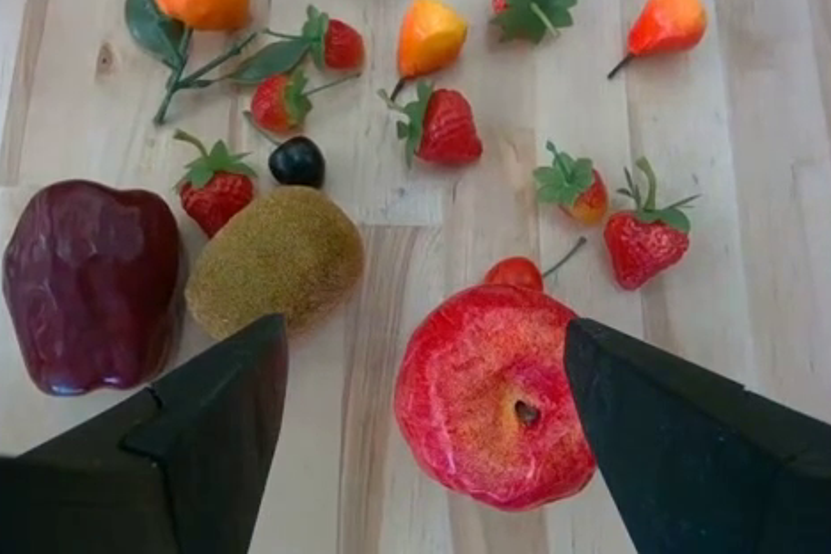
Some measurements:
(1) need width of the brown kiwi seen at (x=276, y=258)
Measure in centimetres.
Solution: roughly 7 cm
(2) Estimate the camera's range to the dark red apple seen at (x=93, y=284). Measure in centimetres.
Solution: Roughly 21 cm.
